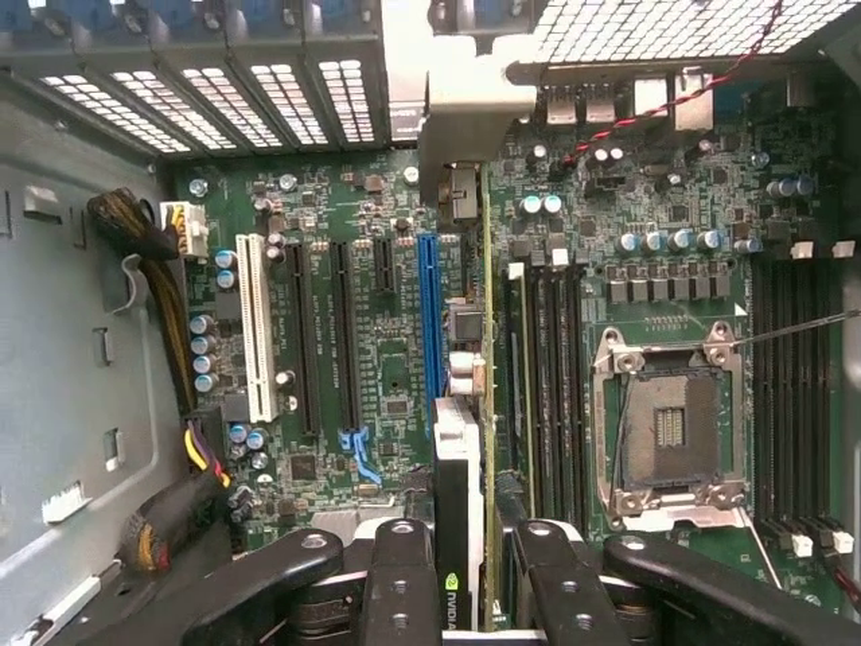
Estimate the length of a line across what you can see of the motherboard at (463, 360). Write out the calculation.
Physical size ≈ 31.0 cm
Endpoints: (195, 360), (833, 360)
Size in the image = 833 - 195 = 638 px
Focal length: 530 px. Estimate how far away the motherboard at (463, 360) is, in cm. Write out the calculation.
Depth = focal length × physical size / size in the image = 530 × 31.0 / 638 = 25.8 cm
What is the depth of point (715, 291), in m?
0.26
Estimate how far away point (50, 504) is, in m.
0.16
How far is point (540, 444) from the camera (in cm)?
25.7
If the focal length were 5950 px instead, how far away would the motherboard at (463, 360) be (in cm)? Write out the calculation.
Depth = focal length × physical size / size in the image = 5950 × 31.0 / 638 = 289.1 cm
